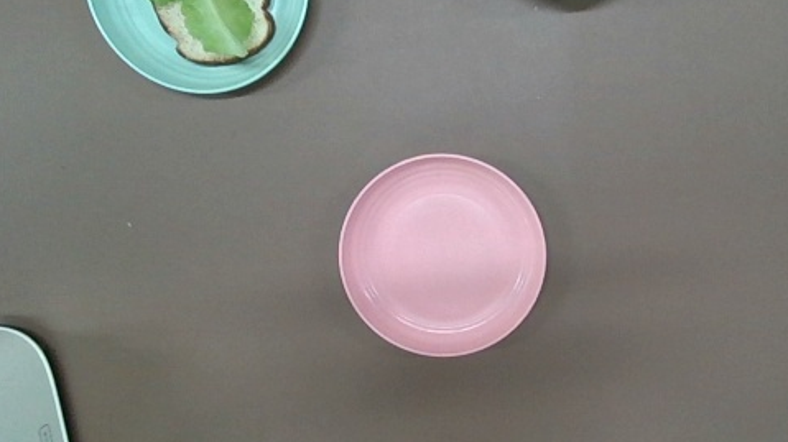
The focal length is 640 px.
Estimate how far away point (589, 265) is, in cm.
63.9
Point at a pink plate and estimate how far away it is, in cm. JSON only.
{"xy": [441, 257], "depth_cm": 63.3}
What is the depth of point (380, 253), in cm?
63.1
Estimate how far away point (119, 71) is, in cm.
59.9
